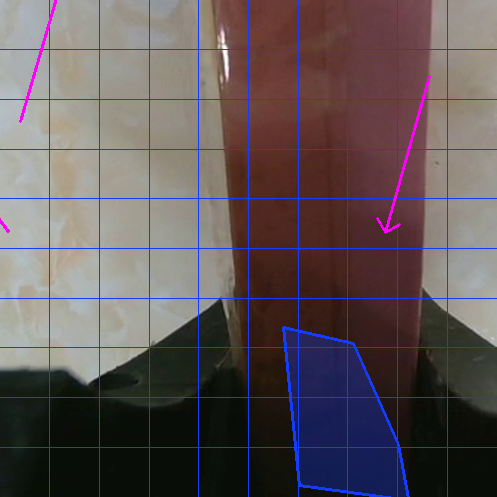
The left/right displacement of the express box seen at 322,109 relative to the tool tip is 0.1 cm to the left.
